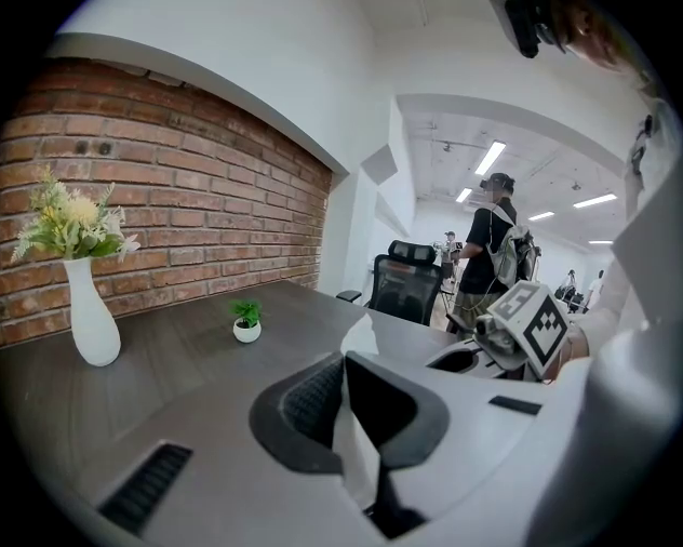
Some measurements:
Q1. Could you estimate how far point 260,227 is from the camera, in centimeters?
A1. I'd say 64.0 cm.

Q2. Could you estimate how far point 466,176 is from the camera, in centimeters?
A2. I'd say 317.4 cm.

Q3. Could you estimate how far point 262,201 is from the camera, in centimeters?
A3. I'd say 61.0 cm.

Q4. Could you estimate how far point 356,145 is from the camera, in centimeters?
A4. I'd say 87.4 cm.

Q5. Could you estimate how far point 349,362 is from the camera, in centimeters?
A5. I'd say 9.6 cm.

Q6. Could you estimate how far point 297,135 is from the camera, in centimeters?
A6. I'd say 55.7 cm.

